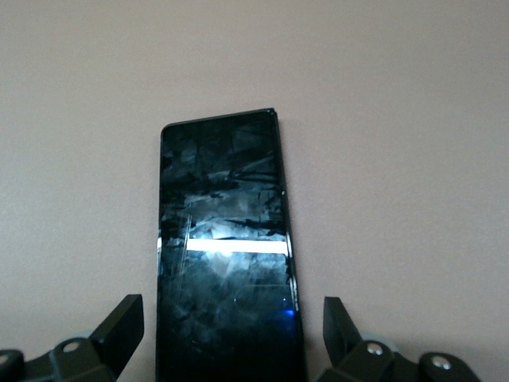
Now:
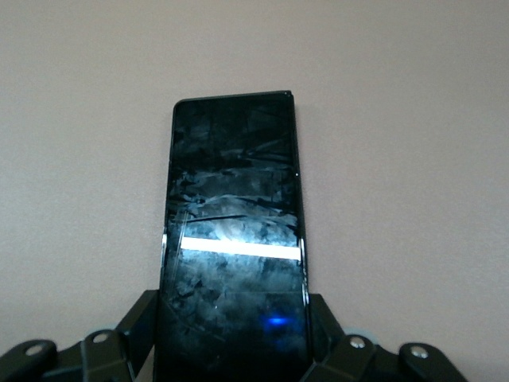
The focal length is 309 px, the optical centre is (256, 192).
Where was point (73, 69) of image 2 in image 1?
[63, 99]
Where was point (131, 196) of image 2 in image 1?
[124, 220]
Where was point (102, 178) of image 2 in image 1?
[95, 205]
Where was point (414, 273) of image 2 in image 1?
[402, 280]
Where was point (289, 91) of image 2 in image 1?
[272, 109]
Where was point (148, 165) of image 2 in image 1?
[138, 189]
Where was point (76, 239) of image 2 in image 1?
[75, 265]
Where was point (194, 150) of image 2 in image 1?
[180, 172]
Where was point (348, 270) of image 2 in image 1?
[336, 281]
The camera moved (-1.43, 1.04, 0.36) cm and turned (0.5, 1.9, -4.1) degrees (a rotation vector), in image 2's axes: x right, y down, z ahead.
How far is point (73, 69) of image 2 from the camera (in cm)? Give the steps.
In image 1: (63, 99)
Lens distortion: small
Corrected for the turn = (63, 99) rotated by (-0.5, -1.9, 4.1) degrees = (56, 86)
Shift in x = 56 - 73 = -17 px
Pixels from centre = 56 - 256 = -200 px
Depth = (focal length * move right - pixels from centre * move ahead) / shift = (309 * (-1.43) - (-200) * 0.36) / (-17) = (-441.87 - (-72)) / (-17) = -369.87 / (-17) = 21.8 cm
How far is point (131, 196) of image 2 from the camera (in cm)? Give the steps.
In image 1: (124, 220)
Lens distortion: small
Corrected for the turn = (124, 220) rotated by (-0.5, -1.9, 4.1) degrees = (110, 213)
Shift in x = 110 - 131 = -21 px
Pixels from centre = 110 - 256 = -146 px
Depth = (focal length * move right - pixels from centre * move ahead) / shift = (309 * (-1.43) - (-146) * 0.36) / (-21) = (-441.87 - (-52.56)) / (-21) = -389.31 / (-21) = 18.5 cm
